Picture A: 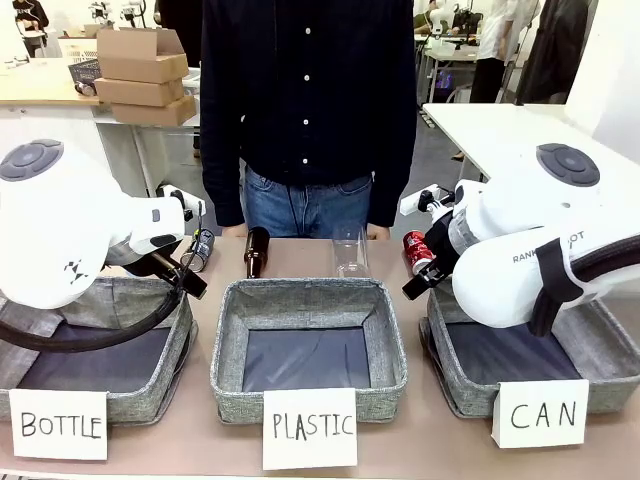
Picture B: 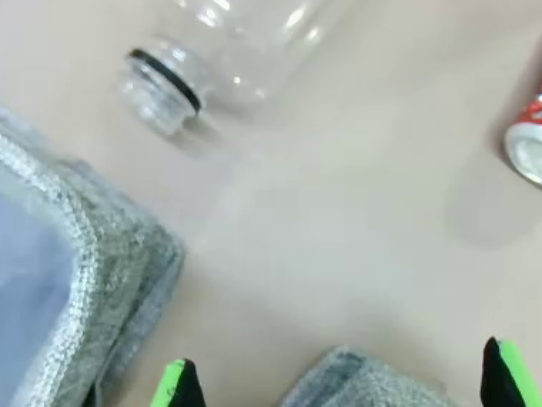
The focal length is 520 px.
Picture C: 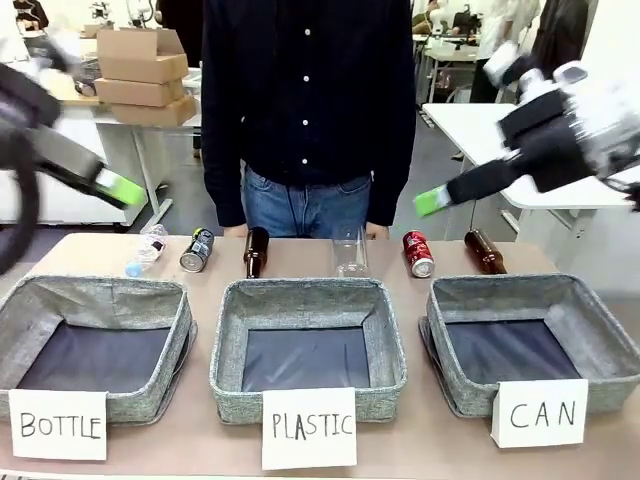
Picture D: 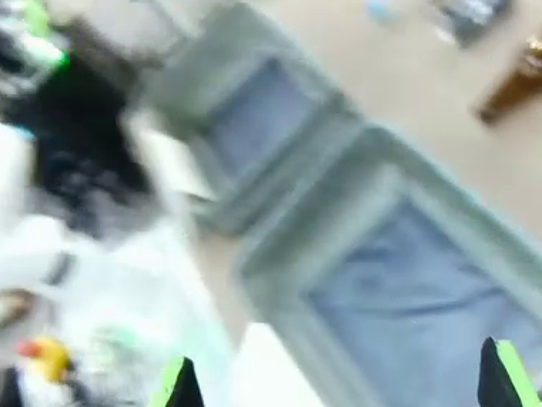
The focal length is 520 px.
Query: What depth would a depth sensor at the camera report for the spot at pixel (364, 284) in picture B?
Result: The depth at the spot at pixel (364, 284) in picture B is 25.1cm.
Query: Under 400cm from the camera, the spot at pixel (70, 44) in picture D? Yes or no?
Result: Yes.
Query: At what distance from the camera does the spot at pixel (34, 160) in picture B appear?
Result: The spot at pixel (34, 160) in picture B appears at a camera distance of 14.6cm.
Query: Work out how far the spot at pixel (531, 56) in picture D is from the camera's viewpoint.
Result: Measured from the camera, the spot at pixel (531, 56) in picture D is 51.5cm away.
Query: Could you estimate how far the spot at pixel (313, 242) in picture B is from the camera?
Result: Relative to the camera, the spot at pixel (313, 242) in picture B sits at a depth of 25.4cm.
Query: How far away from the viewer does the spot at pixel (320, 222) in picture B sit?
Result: The spot at pixel (320, 222) in picture B sits 25.6cm from the camera.
